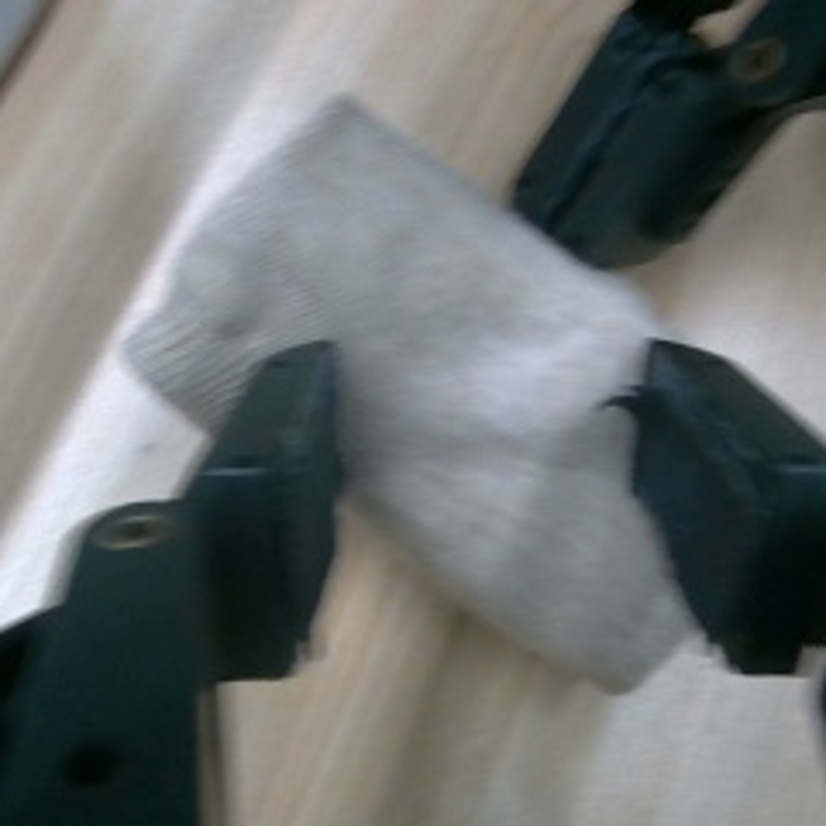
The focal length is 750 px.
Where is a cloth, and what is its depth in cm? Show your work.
Position in the image: (352, 249)
Endpoints: (379, 521), (563, 251)
Span in pixels = sqrt((563 - 379)^2 + (521 - 251)^2) = 327 px
Actual span: about 4.5 cm
Depth = focal length * actual span / span in pixels = 750 * 4.5 / 327 = 10.3 cm
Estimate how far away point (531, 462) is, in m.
0.102
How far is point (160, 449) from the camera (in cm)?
13.3
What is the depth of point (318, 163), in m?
0.098
